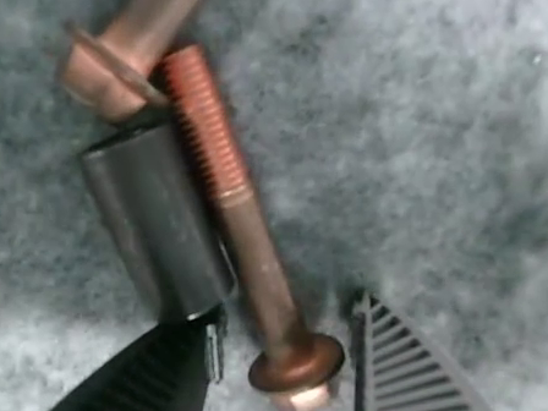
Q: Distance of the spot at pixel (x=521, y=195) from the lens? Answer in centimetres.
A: The spot at pixel (x=521, y=195) sits about 11.4 centimetres away.
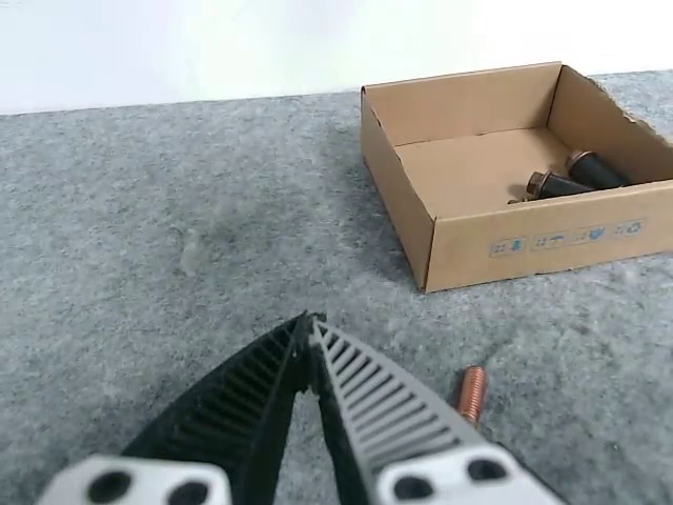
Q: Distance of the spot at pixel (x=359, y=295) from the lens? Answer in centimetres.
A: The spot at pixel (x=359, y=295) sits about 25.7 centimetres away.
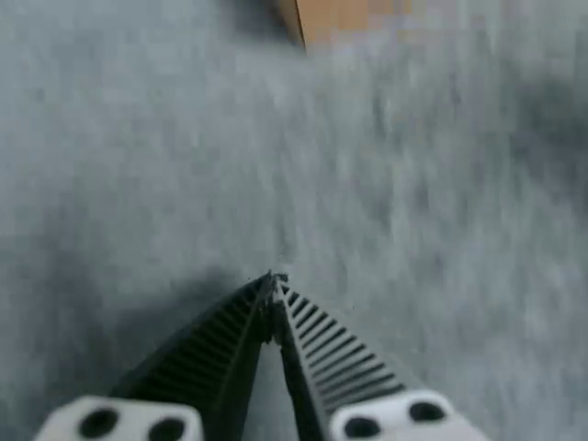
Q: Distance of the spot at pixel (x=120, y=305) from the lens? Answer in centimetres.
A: The spot at pixel (x=120, y=305) sits about 16.5 centimetres away.
